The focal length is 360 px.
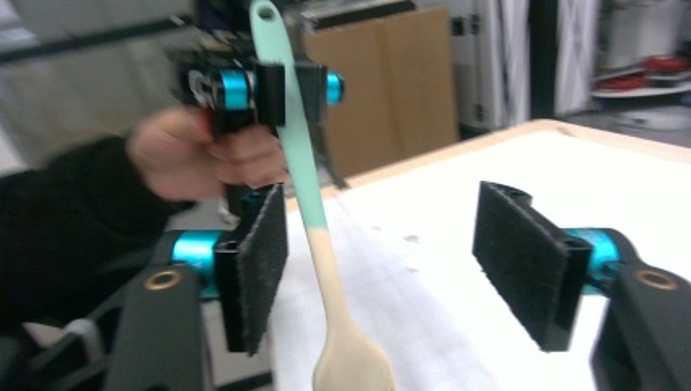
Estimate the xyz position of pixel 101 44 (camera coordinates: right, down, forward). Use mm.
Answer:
(-1381, -850, 1989)

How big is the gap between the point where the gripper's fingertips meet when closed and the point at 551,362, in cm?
20.8

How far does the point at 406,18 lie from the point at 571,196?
5.279 ft

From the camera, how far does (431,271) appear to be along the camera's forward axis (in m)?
0.347

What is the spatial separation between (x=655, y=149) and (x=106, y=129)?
250.9 cm

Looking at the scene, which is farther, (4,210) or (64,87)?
(64,87)

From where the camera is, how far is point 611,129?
213.3 cm

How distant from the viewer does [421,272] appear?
0.347 meters

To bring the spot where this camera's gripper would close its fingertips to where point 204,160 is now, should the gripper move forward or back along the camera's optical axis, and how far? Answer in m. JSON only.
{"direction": "forward", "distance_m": 0.163}

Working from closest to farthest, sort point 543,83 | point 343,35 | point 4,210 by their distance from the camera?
point 4,210 < point 543,83 < point 343,35

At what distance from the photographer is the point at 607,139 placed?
1.754 feet

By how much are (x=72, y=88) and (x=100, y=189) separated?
227.1 cm

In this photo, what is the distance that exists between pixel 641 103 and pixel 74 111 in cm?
360.8

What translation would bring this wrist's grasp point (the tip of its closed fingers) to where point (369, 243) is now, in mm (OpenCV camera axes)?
(18, 50, 302)

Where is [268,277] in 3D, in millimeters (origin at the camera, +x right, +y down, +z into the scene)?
(-18, 19, 82)

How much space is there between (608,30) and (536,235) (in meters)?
3.282

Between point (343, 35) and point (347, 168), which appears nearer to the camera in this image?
point (343, 35)

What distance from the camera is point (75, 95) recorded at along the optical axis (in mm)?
2021

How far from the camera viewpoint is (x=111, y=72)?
2038 mm

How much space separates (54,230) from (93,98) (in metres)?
2.223

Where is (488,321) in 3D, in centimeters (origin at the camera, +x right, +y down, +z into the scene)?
(11.2, 10.0, 27.7)

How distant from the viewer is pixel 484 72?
204.1 centimetres

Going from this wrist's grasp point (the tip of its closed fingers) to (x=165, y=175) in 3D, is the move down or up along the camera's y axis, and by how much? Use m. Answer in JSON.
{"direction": "up", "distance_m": 0.023}

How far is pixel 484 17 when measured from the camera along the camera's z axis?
1901mm

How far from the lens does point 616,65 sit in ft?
8.380

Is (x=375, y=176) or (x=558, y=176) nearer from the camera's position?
(x=558, y=176)

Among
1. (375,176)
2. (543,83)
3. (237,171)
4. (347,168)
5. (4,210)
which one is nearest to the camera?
(237,171)
